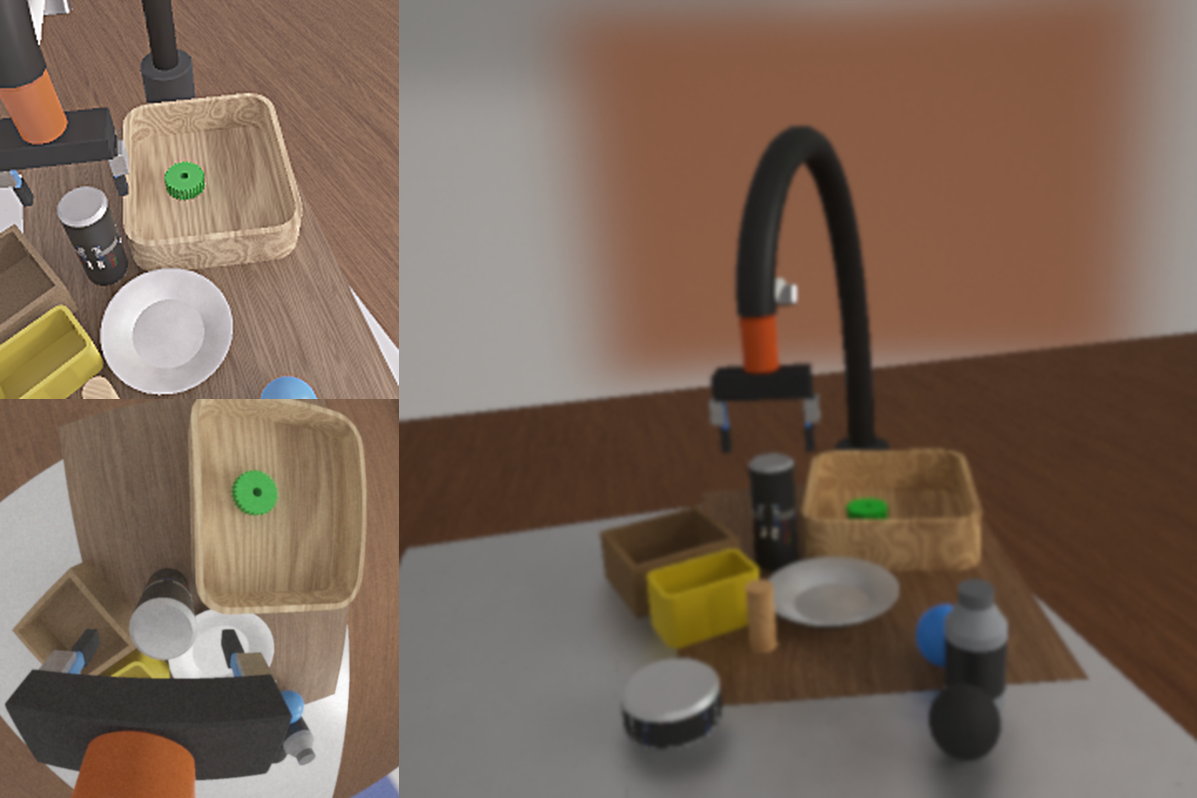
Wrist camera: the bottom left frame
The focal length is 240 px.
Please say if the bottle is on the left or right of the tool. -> Right.
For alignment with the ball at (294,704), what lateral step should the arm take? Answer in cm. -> 19.2 centimeters right.
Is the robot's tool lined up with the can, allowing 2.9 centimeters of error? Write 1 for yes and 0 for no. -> 1
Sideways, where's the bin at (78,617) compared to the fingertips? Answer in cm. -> 12.5 centimeters left.
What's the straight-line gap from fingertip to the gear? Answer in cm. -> 20.6 centimeters.
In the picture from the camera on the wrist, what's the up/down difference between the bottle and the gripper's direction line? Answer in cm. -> 22.8 centimeters down.
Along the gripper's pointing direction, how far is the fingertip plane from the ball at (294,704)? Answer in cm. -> 9.6 centimeters.
